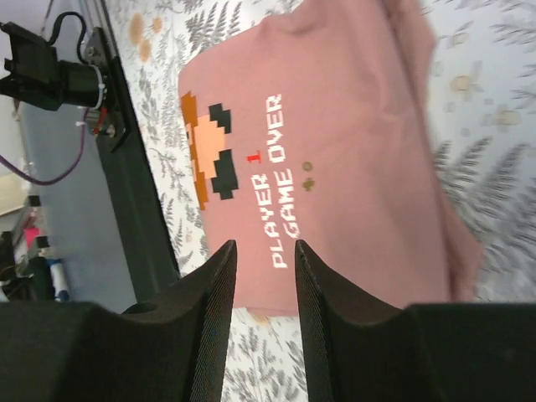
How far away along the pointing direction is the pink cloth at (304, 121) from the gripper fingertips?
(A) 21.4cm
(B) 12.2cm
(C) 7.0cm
(B)
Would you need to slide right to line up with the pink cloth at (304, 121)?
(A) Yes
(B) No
(A)
